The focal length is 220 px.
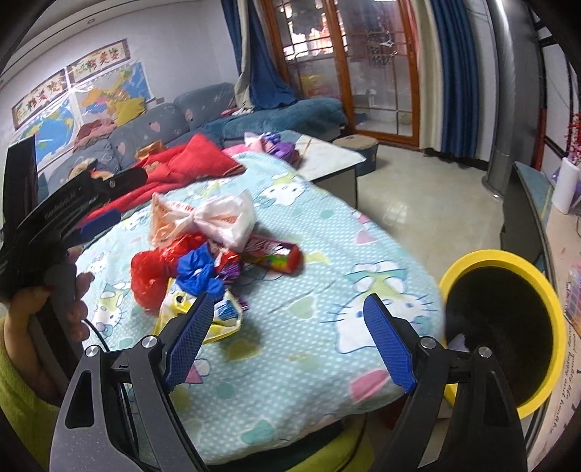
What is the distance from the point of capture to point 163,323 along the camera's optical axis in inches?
7.95

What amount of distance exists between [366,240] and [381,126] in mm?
2355

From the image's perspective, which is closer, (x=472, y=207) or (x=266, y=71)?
(x=472, y=207)

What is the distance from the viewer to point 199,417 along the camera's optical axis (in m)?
0.135

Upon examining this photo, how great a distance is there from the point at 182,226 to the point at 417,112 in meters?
2.239

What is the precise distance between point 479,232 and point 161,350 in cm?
140.6

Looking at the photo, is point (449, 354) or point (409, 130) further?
point (409, 130)

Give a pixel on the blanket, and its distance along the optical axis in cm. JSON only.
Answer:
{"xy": [326, 290], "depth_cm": 22.3}

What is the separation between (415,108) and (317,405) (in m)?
2.318

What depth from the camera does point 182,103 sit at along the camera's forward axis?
2.205m

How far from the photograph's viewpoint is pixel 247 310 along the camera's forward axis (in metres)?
0.221

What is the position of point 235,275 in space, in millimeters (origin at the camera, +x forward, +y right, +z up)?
(229, -56, -38)

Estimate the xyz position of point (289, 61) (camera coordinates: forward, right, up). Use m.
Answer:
(2.105, 0.014, 2.194)

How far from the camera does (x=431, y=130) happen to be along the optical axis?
1.459 metres

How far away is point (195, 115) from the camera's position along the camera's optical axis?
232.8 cm

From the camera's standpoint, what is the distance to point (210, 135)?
200.1 cm

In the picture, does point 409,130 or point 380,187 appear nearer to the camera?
point 380,187

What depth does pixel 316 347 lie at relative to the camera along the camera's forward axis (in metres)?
0.176
